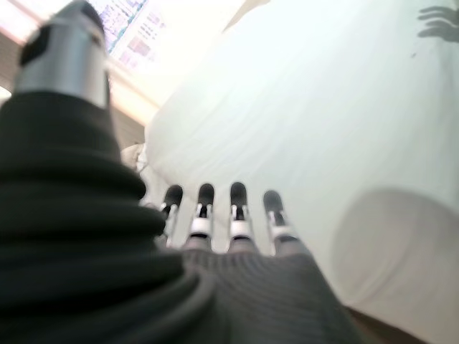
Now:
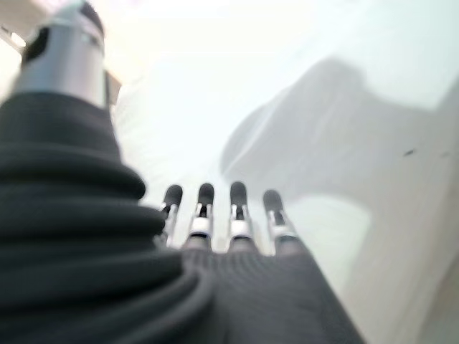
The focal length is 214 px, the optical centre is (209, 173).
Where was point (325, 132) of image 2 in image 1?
[330, 135]
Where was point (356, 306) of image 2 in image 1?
[388, 267]
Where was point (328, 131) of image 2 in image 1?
[332, 134]
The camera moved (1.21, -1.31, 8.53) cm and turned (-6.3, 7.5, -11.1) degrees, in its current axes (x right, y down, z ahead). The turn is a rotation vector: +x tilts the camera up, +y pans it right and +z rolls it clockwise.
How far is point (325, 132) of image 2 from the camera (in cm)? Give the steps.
In image 1: (330, 135)
Lens distortion: small
Corrected for the turn = (330, 135) rotated by (6.3, -7.5, 11.1) degrees = (304, 134)
Shift in x = 304 - 325 = -21 px
Pixels from centre = 304 - 209 = 95 px
Depth = (focal length × move right - pixels from centre × move ahead) / shift = (214 × 1.21 - 95 × 8.53) / (-21) = (258.94 - 810.35) / (-21) = -551.41 / (-21) = 26.3 cm
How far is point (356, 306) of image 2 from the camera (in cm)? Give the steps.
In image 1: (388, 267)
Lens distortion: small
Corrected for the turn = (388, 267) rotated by (6.3, -7.5, 11.1) degrees = (323, 259)
Shift in y = 259 - 306 = -47 px
Pixels from centre = 259 - 173 = 86 px
Depth = (focal length × move down - pixels from centre × move ahead) / shift = (214 × (-1.31) - 86 × 8.53) / (-47) = (-280.34 - 733.58) / (-47) = -1013.92 / (-47) = 21.6 cm
